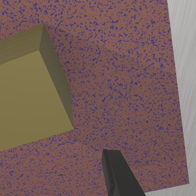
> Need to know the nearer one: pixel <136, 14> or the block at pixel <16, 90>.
block at pixel <16, 90>
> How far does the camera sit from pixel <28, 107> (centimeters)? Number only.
16.2
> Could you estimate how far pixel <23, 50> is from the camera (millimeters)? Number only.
153
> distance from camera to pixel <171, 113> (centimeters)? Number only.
24.9
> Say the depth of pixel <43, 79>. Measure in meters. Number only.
0.154
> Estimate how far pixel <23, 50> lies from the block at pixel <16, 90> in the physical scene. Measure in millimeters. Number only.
23
